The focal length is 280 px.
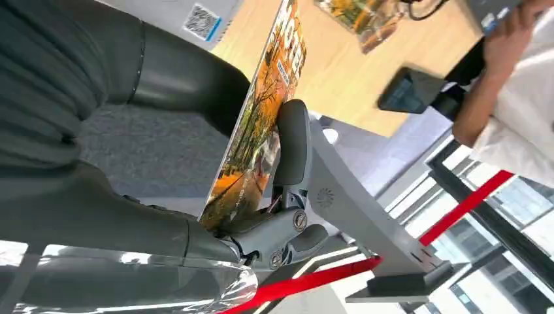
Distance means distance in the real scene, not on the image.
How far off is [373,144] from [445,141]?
125.9 cm

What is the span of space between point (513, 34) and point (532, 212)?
3.110m

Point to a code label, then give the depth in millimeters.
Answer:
(197,19), 212 millimeters

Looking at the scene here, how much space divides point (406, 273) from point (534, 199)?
264.1cm

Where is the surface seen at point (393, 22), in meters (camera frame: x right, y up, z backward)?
(0.147, 0.173, -0.355)

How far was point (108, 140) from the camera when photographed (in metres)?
1.056

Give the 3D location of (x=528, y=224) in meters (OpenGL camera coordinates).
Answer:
(2.450, -0.633, -2.730)

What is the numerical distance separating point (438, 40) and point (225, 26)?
0.369 meters

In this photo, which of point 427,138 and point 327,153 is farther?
point 427,138

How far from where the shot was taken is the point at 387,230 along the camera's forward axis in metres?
1.101

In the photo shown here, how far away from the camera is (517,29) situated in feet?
1.605

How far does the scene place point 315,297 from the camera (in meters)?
2.928

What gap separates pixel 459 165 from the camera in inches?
141.97

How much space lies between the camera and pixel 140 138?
112.5 centimetres

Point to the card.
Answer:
(261, 125)

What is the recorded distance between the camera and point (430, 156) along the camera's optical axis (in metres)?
3.041

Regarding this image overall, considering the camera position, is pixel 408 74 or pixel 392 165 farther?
pixel 392 165

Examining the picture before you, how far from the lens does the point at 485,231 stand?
2.985 metres

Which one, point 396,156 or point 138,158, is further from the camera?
point 396,156
